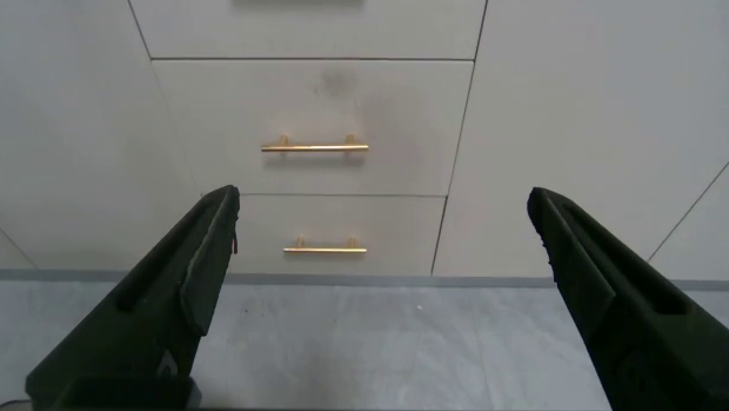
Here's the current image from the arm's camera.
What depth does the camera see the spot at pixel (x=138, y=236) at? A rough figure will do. around 29 in
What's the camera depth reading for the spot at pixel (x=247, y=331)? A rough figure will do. around 29 in
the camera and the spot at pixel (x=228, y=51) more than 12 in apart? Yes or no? yes
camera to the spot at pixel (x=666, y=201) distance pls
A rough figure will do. around 25 in
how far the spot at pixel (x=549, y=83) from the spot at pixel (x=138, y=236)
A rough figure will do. around 30 in
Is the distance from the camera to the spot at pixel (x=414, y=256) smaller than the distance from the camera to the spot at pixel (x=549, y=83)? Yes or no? no
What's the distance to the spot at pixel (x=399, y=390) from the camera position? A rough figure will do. around 26 in
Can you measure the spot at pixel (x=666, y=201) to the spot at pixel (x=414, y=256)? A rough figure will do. around 17 in
